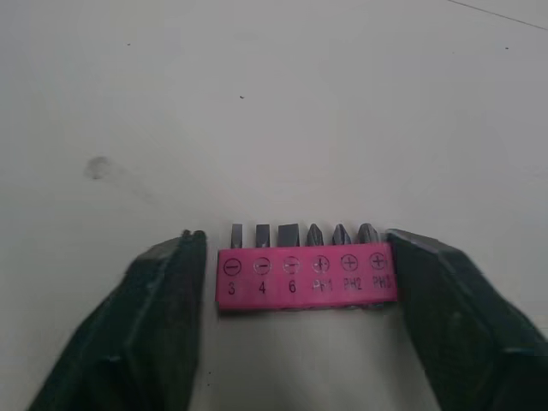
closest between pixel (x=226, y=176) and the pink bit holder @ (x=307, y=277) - the pink bit holder @ (x=307, y=277)
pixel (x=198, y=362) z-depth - 8.2 cm
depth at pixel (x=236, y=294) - 8.6 cm
